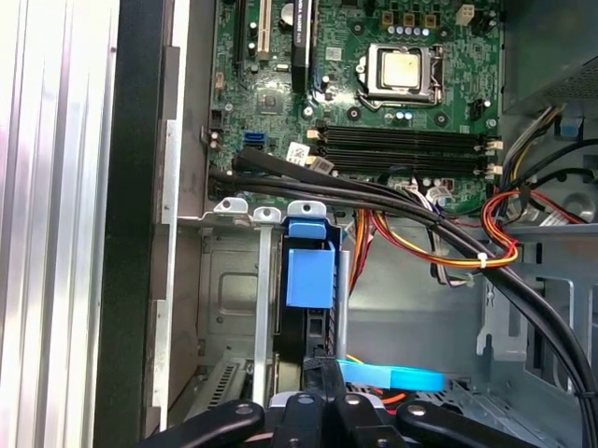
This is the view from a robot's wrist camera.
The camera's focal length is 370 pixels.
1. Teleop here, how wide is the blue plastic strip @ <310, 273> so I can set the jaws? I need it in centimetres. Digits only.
2.1
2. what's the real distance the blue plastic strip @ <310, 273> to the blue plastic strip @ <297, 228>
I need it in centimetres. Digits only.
2.1
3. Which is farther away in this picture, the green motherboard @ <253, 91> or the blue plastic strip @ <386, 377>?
green motherboard
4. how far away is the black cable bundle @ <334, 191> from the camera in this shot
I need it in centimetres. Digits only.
23.9
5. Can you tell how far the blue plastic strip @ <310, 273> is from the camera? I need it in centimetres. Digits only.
16.7
